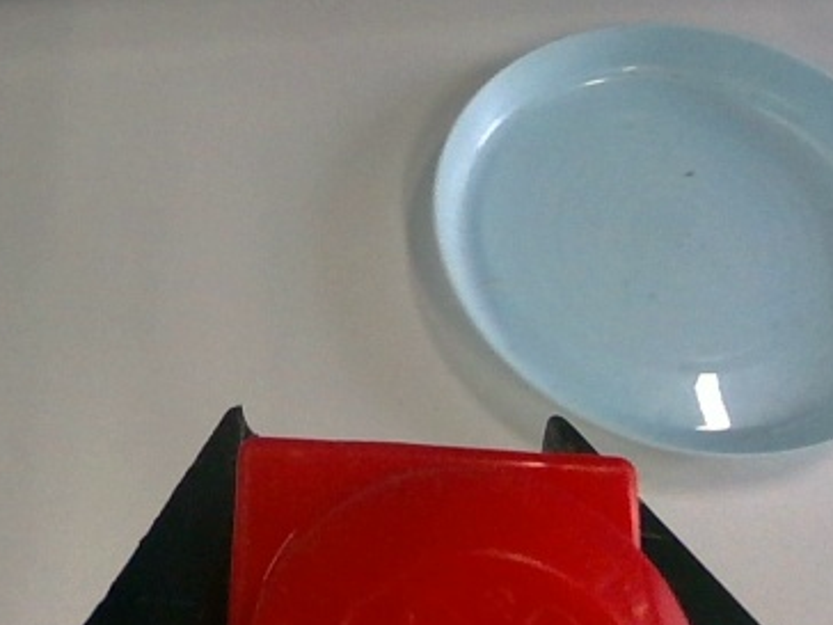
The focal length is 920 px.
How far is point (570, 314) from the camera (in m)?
0.334
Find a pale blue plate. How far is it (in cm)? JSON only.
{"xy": [699, 236], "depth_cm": 34.9}
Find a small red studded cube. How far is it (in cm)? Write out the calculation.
Pixel: (442, 614)
Edge pixels: (229, 600), (676, 600)
Size in pixels = 676 − 229 = 447 px
Actual size ≈ 3.0 cm
Distance = focal length × actual size ÷ size in pixels = 920 × 3.0 ÷ 447 = 6.2 cm
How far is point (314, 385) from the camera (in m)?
0.327
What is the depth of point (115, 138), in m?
0.397
